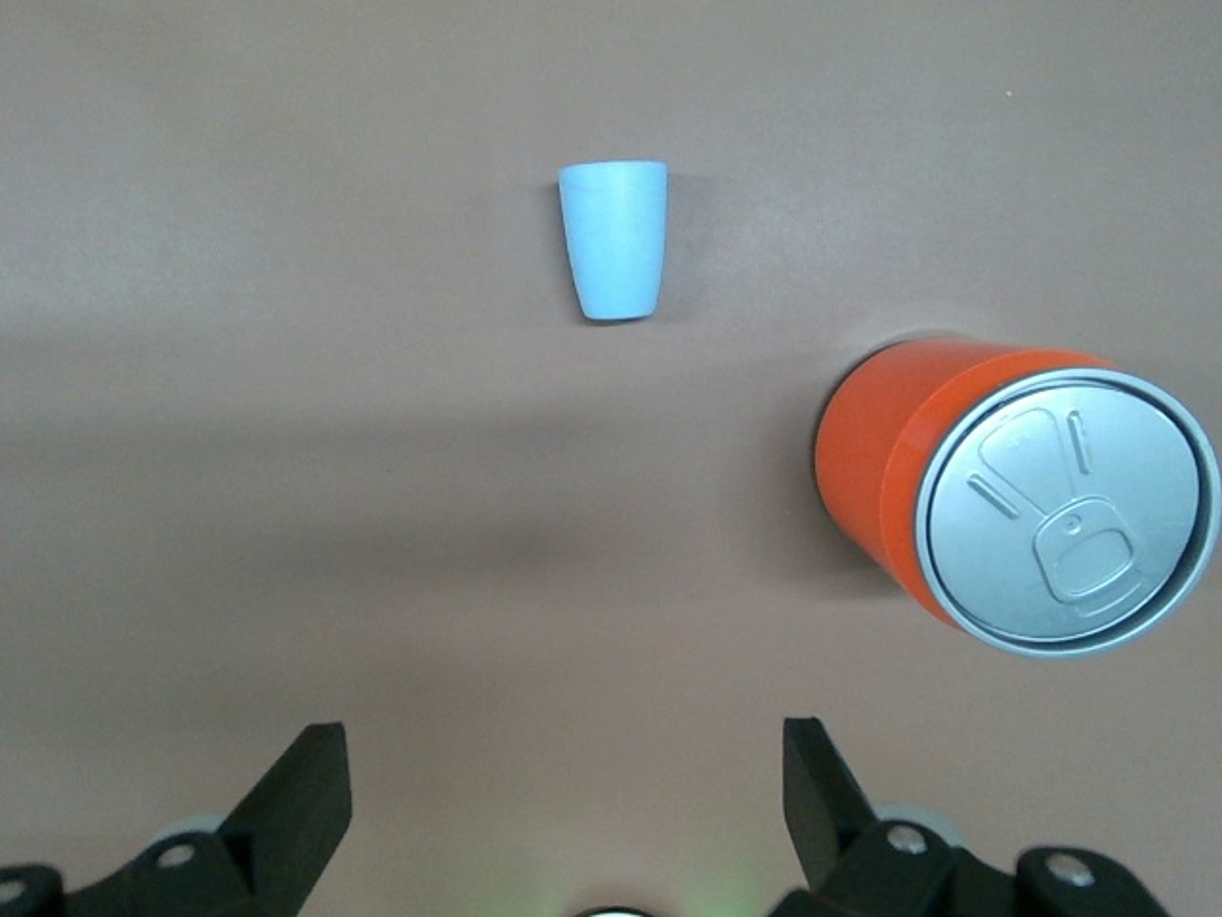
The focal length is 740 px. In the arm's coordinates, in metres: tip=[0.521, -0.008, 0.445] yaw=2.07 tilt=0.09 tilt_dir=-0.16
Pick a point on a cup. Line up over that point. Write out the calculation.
Cup: at (615, 239)
Where the gripper would land: (627, 432)
Gap right in the image ≈ -0.006 m
Gap up in the image ≈ 0.143 m
Image right, in the arm's axes = (cos(yaw), sin(yaw)) = (cos(2.07), sin(2.07)) = (-0.479, 0.878)
Image up, in the arm's axes = (-sin(yaw), cos(yaw)) = (-0.878, -0.479)
Move = gap right × image right + gap up × image up = -0.006 × (-0.479, 0.878) + 0.143 × (-0.878, -0.479) = (-0.123, -0.074) m
Target = tip + move = (0.521, -0.008) + (-0.123, -0.074) = (0.398, -0.082) m
Length of the move = √((-0.123)² + (-0.074)²) = 0.144 m
Lined up before the move (within 0.02 m)? 0.144 ≥ 0.02, so no
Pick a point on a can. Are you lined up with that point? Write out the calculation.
Can: at (1011, 497)
Where the gripper would land: (627, 432)
Gap right in the image ≈ 0.212 m
Gap up in the image ≈ -0.005 m
Image right, in the arm's axes = (cos(yaw), sin(yaw)) = (cos(2.07), sin(2.07)) = (-0.479, 0.878)
Image up, in the arm's axes = (-sin(yaw), cos(yaw)) = (-0.878, -0.479)
Move = gap right × image right + gap up × image up = 0.212 × (-0.479, 0.878) + (-0.005) × (-0.878, -0.479) = (-0.097, 0.189) m
Target = tip + move = (0.521, -0.008) + (-0.097, 0.189) = (0.424, 0.181) m
Length of the move = √((-0.097)² + 0.189²) = 0.212 m
Lined up (within 0.02 m)? 0.212 ≥ 0.02, so no
